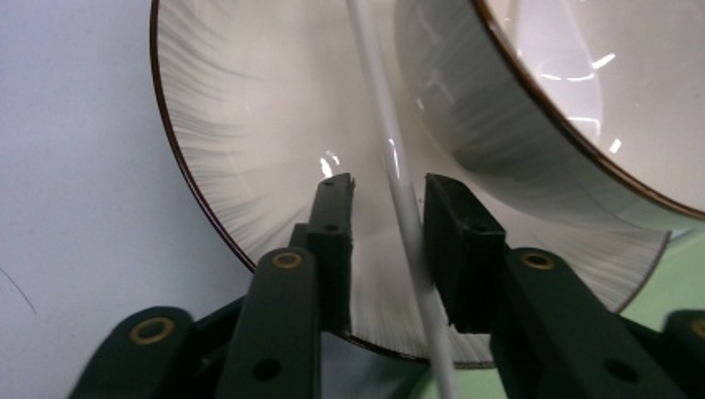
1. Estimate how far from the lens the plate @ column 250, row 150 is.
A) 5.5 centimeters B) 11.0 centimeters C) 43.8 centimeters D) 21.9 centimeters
B
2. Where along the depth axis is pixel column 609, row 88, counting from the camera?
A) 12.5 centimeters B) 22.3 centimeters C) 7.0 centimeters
A
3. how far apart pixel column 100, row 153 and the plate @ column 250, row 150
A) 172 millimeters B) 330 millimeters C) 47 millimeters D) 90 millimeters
C
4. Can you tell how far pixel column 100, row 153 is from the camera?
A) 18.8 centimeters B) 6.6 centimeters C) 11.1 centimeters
C
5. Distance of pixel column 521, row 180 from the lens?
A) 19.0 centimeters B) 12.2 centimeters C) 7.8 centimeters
C
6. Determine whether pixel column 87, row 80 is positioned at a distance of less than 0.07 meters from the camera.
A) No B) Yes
A
